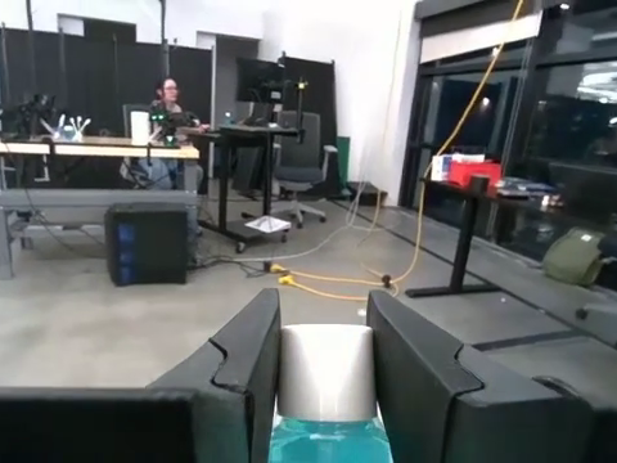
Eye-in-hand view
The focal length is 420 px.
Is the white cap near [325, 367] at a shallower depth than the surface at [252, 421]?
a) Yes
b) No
b

